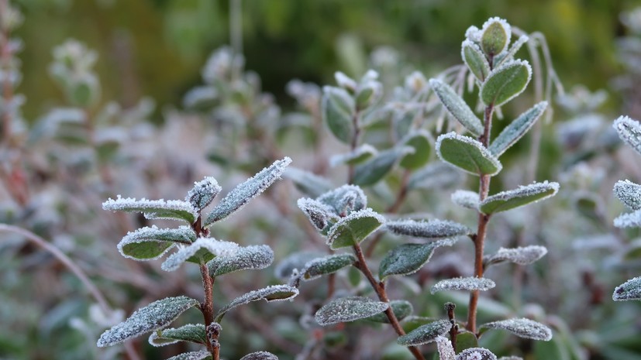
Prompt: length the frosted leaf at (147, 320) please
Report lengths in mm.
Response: Roughly 27 mm.

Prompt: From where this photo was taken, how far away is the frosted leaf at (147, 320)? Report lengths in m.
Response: It's about 0.247 m away.

